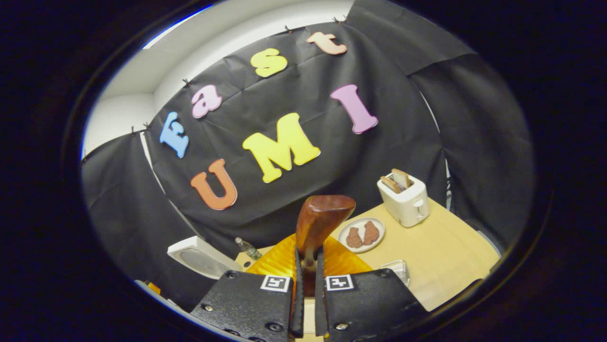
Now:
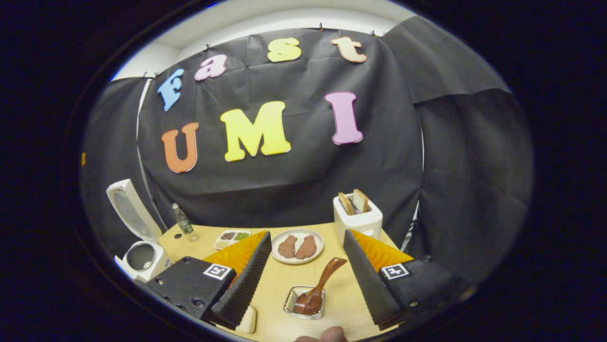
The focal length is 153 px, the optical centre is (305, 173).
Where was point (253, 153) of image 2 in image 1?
[288, 167]
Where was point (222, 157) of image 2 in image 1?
[261, 181]
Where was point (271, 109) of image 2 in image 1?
[287, 122]
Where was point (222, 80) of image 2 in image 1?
[224, 109]
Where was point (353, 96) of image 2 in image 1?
[354, 86]
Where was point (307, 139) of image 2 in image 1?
[331, 139]
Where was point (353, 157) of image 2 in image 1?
[376, 140]
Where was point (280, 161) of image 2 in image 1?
[316, 166]
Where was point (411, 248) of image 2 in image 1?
[456, 205]
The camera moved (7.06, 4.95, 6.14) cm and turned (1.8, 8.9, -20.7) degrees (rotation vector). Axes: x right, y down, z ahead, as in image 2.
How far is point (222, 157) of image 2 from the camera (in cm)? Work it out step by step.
In image 1: (261, 181)
Lens distortion: too large to triangulate
Depth by eye ≈ 72.0 cm
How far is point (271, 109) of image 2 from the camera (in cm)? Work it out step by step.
In image 1: (287, 122)
Lens distortion: too large to triangulate
Depth by eye ≈ 69.9 cm
